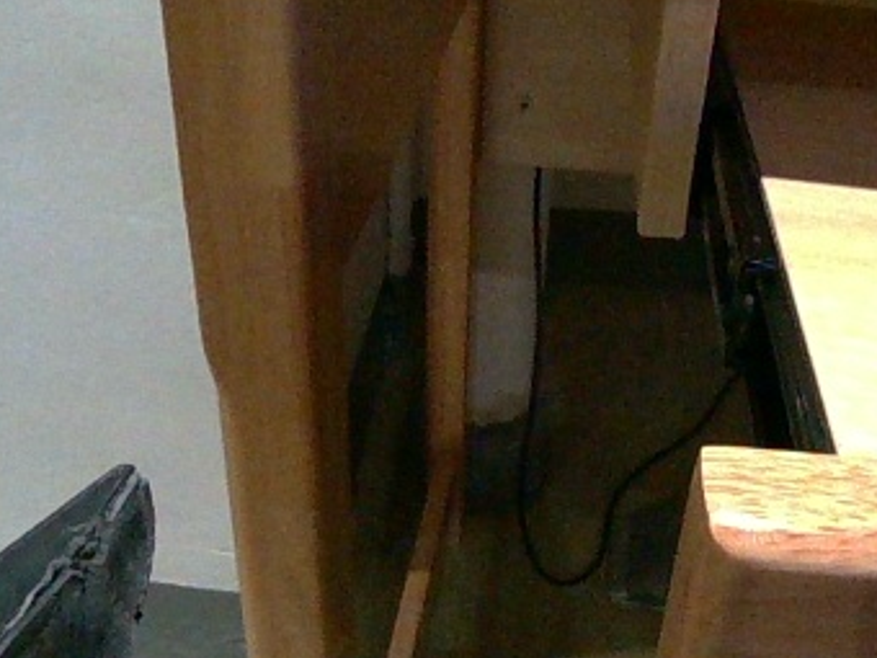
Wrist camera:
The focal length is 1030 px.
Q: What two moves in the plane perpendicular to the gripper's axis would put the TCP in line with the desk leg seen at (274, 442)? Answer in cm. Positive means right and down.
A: (-7.6, 15.5)
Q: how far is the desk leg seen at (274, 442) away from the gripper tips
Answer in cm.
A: 27.3
